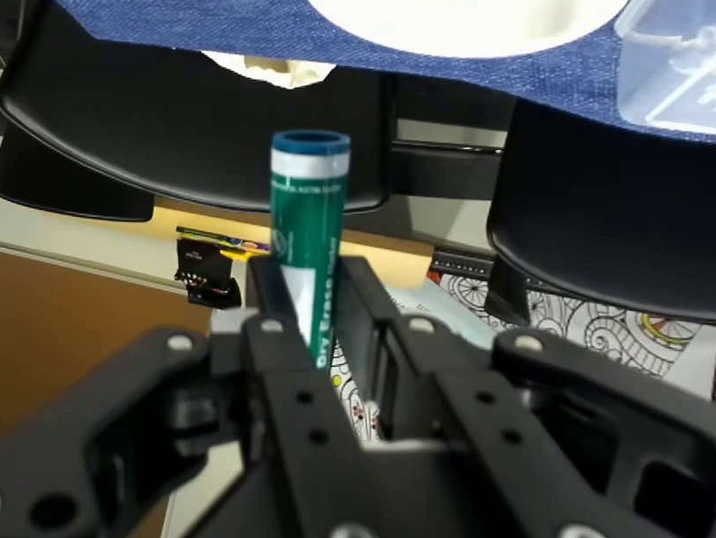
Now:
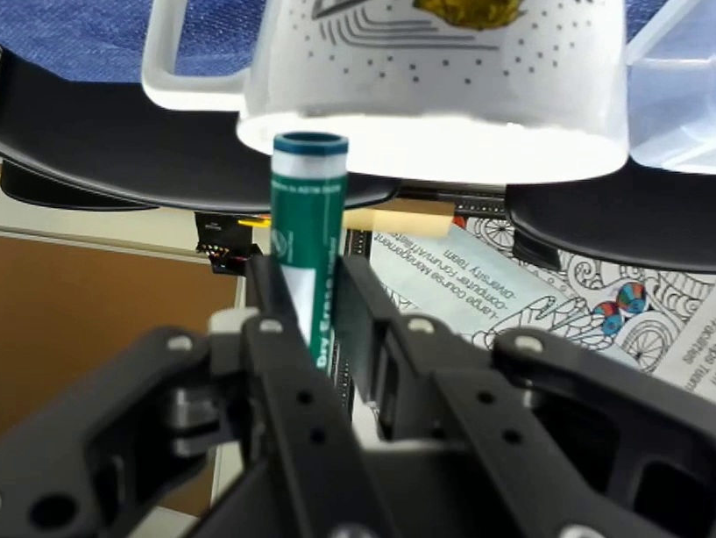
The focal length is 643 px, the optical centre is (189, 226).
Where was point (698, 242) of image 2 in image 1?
[664, 282]
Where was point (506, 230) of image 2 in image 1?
[479, 289]
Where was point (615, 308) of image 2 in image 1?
hidden
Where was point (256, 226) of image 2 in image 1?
[236, 258]
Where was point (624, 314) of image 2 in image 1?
hidden
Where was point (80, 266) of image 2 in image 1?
[55, 285]
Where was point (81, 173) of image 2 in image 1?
[90, 150]
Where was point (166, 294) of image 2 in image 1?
[139, 321]
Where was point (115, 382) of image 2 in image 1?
on the gripper
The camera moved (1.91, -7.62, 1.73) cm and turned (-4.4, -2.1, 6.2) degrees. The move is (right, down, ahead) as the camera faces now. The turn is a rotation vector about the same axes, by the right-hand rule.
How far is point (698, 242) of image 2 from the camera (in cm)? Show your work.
Match in image 1: (664, 282)
Lens distortion: small
Without the rotation = (664, 282) rotated by (4.4, 2.1, -6.2) degrees = (702, 179)
Parallax in y = 179 - 242 = -63 px
Pixels from centre = 179 - 226 = -47 px
Depth = (focal length * move down - pixels from centre * move ahead) / parallax = (643 * (-7.62) - (-47) * 1.73) / (-63) = (-4899.66 - (-81.31)) / (-63) = -4818.35 / (-63) = 76.5 cm
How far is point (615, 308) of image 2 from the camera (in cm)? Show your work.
Match in image 1: hidden, so can't triangulate
Depth: about 206.3 cm
